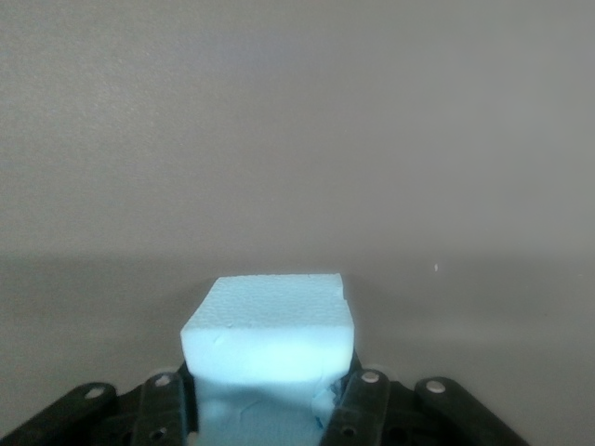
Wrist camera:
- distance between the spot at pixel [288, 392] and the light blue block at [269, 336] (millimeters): 21
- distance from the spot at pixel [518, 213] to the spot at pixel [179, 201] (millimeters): 164
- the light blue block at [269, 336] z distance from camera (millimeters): 117
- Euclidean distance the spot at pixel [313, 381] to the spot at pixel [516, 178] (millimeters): 136
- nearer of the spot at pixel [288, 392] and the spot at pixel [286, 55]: spot at pixel [288, 392]
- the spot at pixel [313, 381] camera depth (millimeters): 119
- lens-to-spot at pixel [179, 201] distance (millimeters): 172
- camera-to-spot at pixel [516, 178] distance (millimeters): 173
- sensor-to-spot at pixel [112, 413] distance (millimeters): 105
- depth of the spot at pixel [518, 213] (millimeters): 175
